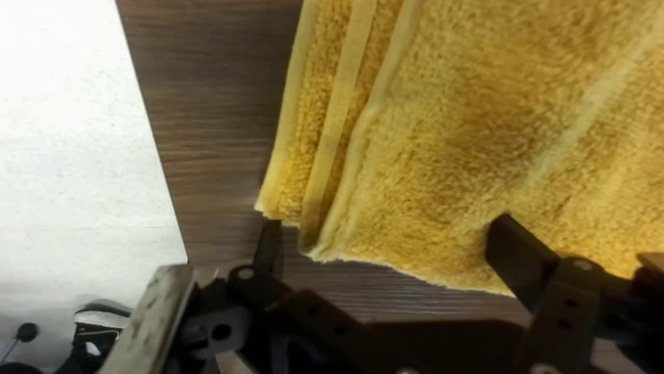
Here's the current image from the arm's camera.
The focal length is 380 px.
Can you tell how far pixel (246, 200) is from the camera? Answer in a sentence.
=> The z-distance from the camera to pixel (246, 200) is 164 millimeters.
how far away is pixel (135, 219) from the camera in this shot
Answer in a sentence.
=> Relative to the camera, pixel (135, 219) sits at a depth of 1019 millimeters.
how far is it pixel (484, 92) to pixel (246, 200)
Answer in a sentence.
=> Pixel (484, 92) and pixel (246, 200) sit about 103 millimeters from each other.
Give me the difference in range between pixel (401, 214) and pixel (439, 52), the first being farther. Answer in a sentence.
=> The difference in camera distance, pixel (401, 214) minus pixel (439, 52), is 28 millimeters.
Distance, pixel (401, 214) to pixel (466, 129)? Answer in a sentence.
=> The straight-line distance between pixel (401, 214) and pixel (466, 129) is 41 millimeters.
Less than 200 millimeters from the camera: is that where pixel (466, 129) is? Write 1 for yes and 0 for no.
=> 1
